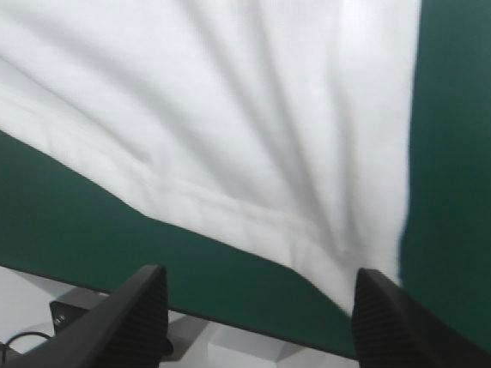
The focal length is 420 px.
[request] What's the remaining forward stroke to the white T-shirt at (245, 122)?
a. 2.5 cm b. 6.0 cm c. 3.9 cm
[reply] b. 6.0 cm
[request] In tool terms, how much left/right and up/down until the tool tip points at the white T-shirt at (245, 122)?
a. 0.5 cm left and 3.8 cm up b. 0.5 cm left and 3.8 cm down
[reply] a. 0.5 cm left and 3.8 cm up
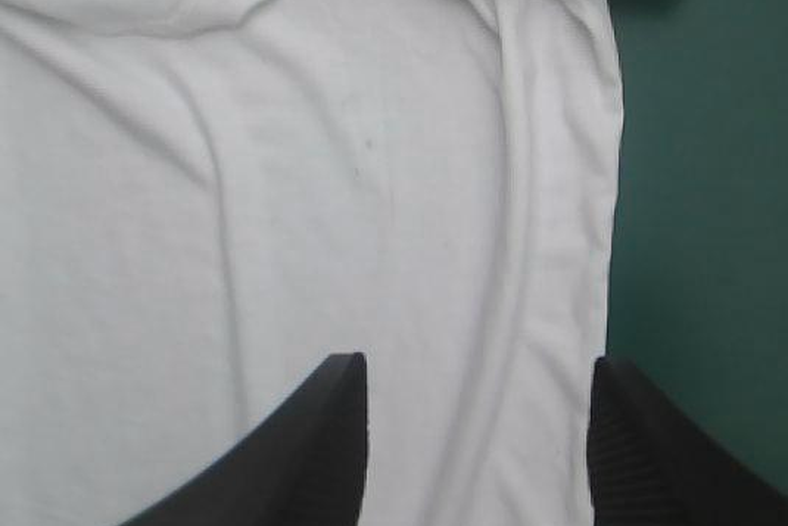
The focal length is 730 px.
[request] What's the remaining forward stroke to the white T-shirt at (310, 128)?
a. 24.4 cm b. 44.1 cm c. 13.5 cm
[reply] a. 24.4 cm
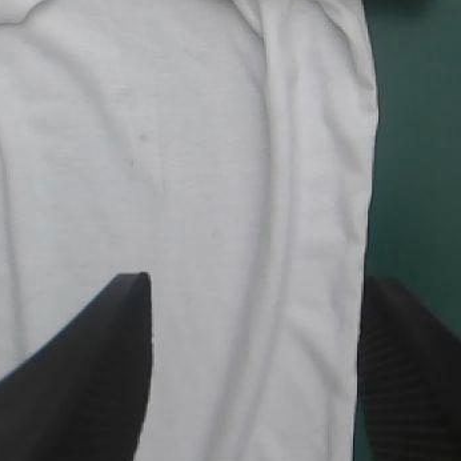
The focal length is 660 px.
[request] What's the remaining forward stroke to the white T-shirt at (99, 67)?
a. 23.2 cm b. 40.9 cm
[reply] a. 23.2 cm
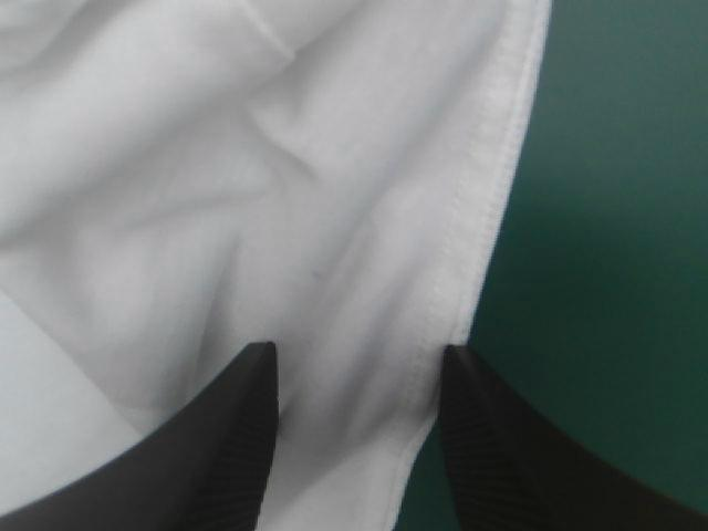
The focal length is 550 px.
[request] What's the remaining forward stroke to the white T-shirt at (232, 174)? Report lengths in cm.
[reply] 1.8 cm
